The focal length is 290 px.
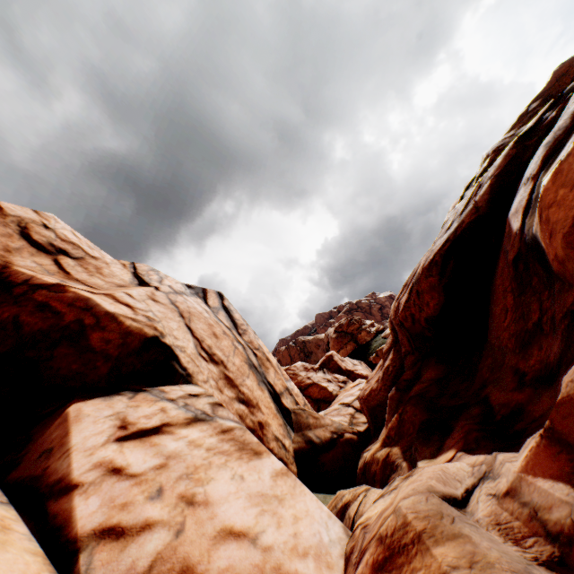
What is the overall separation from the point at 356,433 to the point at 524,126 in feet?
55.3

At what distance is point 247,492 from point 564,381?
5.41 metres

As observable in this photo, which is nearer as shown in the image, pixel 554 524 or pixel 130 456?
pixel 554 524

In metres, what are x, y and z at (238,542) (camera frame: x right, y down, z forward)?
(-0.78, 4.09, 4.60)

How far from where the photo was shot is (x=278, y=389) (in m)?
16.6

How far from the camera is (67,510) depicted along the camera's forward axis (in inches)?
188

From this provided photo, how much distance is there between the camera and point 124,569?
4023mm

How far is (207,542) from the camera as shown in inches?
178

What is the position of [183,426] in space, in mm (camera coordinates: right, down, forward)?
(-2604, 3506, 7215)

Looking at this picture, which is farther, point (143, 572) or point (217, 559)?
point (217, 559)

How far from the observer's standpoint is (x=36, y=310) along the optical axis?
338 inches

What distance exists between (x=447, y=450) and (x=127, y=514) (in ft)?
18.8

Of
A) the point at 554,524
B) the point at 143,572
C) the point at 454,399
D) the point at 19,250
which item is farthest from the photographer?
the point at 19,250

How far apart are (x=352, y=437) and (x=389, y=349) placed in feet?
16.1

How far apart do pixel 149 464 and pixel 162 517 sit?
129cm

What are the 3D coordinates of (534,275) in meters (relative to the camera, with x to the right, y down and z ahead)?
(4.40, -0.20, 5.11)

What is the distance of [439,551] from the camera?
2496 millimetres

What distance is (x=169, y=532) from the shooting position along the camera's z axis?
179 inches

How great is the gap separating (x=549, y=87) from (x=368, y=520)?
21.7 meters

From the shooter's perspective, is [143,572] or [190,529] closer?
[143,572]

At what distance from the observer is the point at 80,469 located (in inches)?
215

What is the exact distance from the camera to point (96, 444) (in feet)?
19.9

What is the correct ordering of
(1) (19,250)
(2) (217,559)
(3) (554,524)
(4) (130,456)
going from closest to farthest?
1. (3) (554,524)
2. (2) (217,559)
3. (4) (130,456)
4. (1) (19,250)
